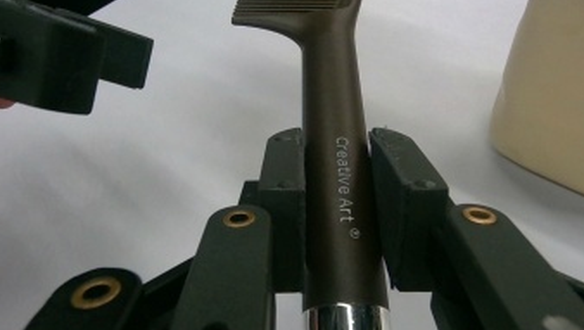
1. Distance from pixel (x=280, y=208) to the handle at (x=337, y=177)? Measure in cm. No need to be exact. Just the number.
2
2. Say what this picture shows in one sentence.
A dark gripper has its jaws on either side of a brown, comb-like tool marked "Creative Art", above a pale surface.
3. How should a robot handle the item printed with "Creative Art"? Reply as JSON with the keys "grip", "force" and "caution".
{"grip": "hold it by the smooth dark shaft, with one jaw on each side", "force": "light but firm enough to stop it slipping", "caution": "avoid pressing on or bending the fine teeth at the end"}
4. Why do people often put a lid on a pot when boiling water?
A lid keeps the heat in, so the water boils sooner.
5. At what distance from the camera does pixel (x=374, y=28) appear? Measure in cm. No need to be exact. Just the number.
30
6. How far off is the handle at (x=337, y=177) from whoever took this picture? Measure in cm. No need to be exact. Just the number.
9
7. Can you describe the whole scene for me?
Two dark jaws with brass-coloured rings at their joints are on either side of a dark brown tool that has fine teeth at the top and a shiny silver band at the bottom. The background is a plain whitish surface. Part of a cream-coloured object shows at the right, and another dark mechanical part comes in at the upper left.
